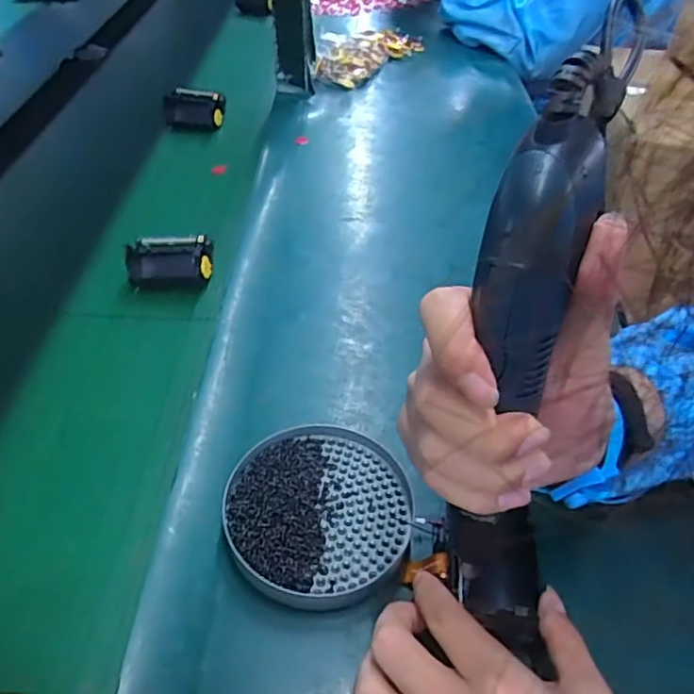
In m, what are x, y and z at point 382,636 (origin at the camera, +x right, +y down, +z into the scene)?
(0.017, 0.138, 0.284)

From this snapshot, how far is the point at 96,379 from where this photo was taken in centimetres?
47.2

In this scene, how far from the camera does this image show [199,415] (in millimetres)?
428

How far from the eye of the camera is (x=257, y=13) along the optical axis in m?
1.115

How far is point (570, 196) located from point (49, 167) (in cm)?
66.9

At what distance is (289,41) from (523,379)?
2.286 ft

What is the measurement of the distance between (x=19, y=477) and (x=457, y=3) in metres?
0.986

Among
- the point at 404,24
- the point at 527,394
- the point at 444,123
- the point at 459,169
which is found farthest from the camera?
the point at 404,24

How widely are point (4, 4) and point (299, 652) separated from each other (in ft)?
4.543

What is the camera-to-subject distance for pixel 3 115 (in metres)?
0.872

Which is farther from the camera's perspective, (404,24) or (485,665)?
(404,24)

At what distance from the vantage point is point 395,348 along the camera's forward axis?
1.611ft

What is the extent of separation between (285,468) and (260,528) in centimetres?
4.6

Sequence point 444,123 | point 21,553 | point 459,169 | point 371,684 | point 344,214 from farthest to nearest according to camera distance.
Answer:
point 444,123 > point 459,169 > point 344,214 > point 21,553 > point 371,684

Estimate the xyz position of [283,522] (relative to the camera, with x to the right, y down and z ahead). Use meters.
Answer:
(-0.038, 0.105, 0.355)

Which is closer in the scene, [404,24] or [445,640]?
[445,640]

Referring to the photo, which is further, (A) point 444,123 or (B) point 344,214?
(A) point 444,123

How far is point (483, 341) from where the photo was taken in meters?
0.227

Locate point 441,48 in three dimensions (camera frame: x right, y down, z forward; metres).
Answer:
(0.159, -0.501, 1.002)

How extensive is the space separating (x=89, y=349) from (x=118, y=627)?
0.772 ft

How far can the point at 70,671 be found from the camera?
32.3cm

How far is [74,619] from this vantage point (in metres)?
0.351

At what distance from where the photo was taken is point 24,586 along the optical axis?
37.4 centimetres
